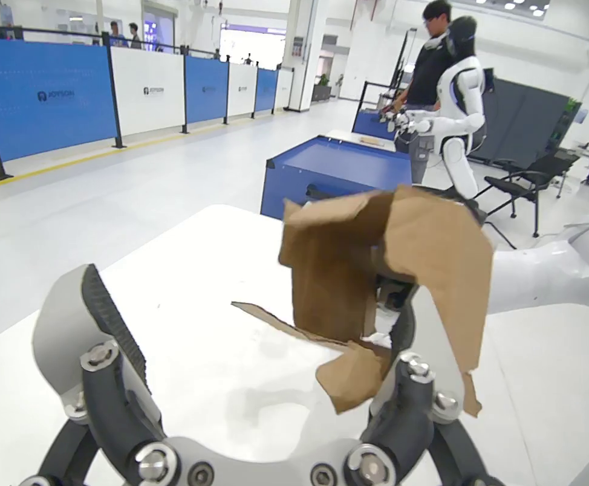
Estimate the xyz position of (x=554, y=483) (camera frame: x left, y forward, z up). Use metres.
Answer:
(-0.974, 0.970, -0.876)

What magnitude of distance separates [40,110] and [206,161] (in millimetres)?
1624

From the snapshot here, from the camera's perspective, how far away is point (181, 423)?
293 millimetres

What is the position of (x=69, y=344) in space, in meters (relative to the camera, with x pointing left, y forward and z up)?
(0.067, 0.075, -0.030)

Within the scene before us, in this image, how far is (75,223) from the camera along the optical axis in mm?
1797

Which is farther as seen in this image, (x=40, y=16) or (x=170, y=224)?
(x=40, y=16)

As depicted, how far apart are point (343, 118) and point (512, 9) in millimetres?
3679

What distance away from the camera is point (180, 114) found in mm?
4166

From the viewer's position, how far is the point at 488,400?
126.3 centimetres

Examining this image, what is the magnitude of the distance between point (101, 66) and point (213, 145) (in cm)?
156.0

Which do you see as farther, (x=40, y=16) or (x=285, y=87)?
(x=285, y=87)

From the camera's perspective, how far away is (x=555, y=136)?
4857 mm

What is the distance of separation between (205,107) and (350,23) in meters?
4.25

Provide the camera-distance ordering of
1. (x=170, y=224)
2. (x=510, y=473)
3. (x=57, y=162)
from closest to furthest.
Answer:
(x=510, y=473), (x=170, y=224), (x=57, y=162)

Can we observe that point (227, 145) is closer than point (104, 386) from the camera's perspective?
No

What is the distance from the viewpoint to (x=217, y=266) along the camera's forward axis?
0.57 meters

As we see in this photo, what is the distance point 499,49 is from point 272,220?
25.073ft

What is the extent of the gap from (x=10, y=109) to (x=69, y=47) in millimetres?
815

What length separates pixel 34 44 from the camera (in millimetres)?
2217

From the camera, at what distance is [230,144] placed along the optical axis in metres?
4.29

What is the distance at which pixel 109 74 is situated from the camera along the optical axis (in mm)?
2964

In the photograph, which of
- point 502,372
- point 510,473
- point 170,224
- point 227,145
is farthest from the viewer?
point 227,145

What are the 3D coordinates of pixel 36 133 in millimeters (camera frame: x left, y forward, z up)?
(2345, 2423, 1025)
